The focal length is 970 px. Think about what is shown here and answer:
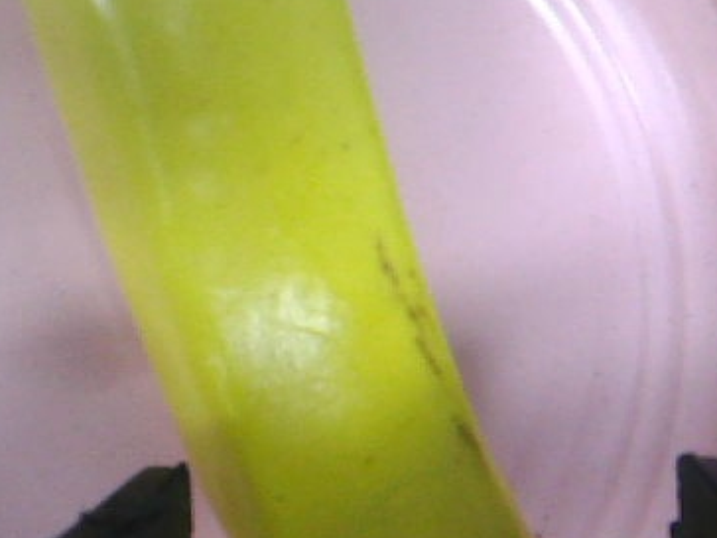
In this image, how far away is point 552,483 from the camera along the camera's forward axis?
172 mm

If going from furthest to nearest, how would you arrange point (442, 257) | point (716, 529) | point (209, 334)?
point (442, 257)
point (209, 334)
point (716, 529)

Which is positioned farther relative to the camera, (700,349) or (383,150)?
(700,349)

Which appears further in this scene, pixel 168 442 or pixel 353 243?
pixel 168 442

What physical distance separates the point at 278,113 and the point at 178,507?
4.8cm

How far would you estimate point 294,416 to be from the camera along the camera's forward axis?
0.119 m

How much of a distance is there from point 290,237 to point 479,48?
0.241ft

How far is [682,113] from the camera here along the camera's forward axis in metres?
0.180

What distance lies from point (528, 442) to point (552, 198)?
0.045m

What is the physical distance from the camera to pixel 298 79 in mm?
122

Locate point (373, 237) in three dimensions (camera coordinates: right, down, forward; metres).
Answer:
(0.002, -0.004, 0.124)

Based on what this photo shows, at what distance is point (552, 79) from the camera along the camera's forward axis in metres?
0.179

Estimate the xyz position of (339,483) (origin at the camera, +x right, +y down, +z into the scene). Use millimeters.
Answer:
(-2, 26, 119)

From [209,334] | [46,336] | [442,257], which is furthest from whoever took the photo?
[442,257]

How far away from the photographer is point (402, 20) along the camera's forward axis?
172mm

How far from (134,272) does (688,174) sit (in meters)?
0.107

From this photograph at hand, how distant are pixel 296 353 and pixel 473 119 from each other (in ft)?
0.240

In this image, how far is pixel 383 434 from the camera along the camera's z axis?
0.120 metres

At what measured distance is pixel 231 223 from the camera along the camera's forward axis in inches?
4.67

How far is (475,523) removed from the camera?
0.403 feet

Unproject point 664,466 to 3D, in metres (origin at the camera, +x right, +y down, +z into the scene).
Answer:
(0.056, 0.036, 0.175)

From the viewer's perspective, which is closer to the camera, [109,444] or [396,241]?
[396,241]
